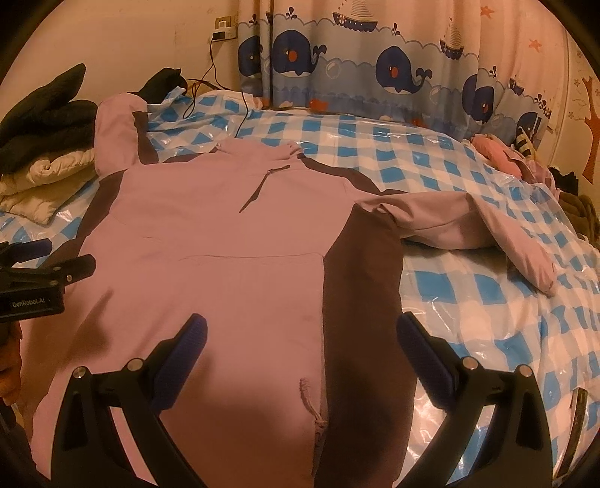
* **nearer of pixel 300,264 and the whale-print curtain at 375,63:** pixel 300,264
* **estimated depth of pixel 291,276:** 9.7 inches
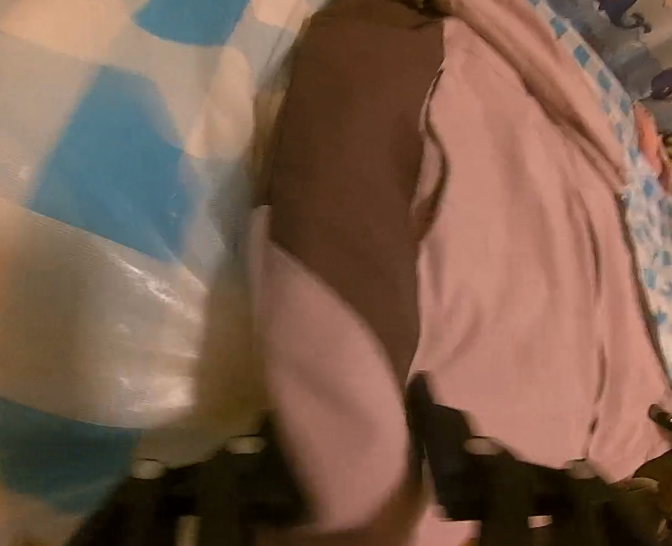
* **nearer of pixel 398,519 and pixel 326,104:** pixel 398,519
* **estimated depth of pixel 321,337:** 3.3 inches
